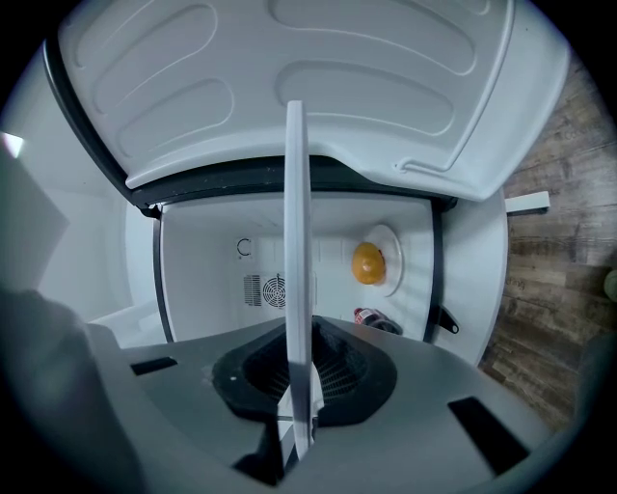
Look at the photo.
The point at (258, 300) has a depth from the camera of 38.5 centimeters.
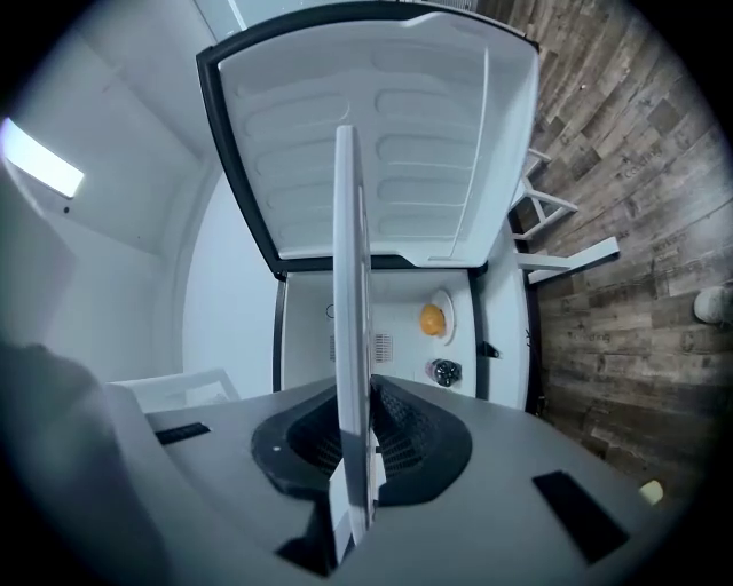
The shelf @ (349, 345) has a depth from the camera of 6.8 centimeters.
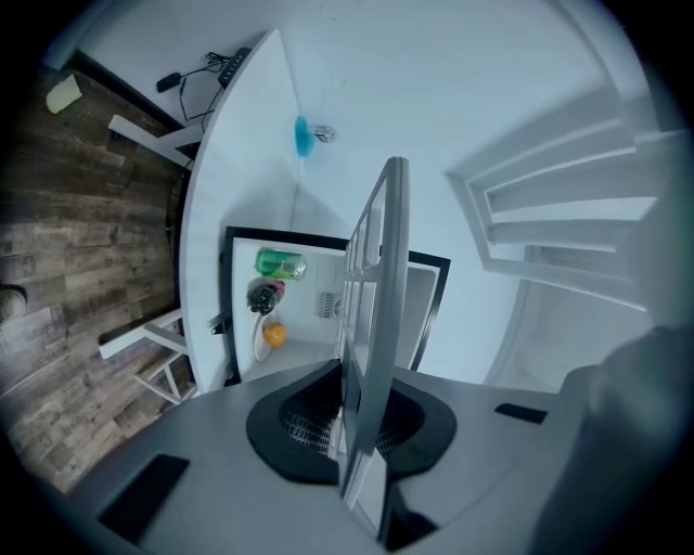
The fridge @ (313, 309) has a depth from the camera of 53.4 centimeters.
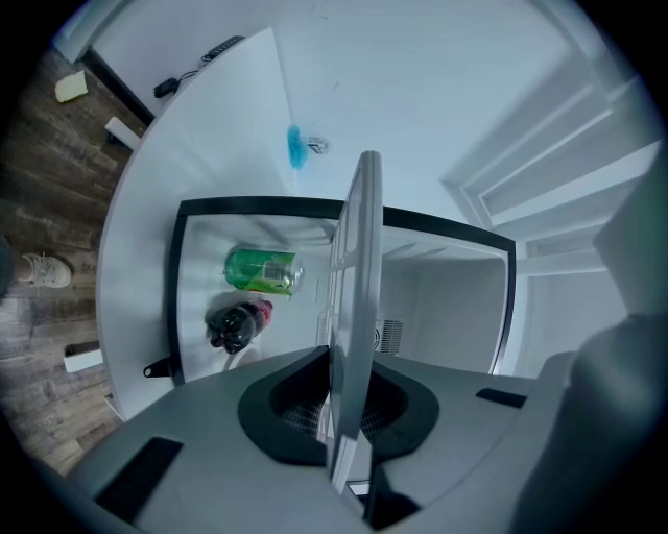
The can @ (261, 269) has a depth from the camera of 20.7 centimeters.
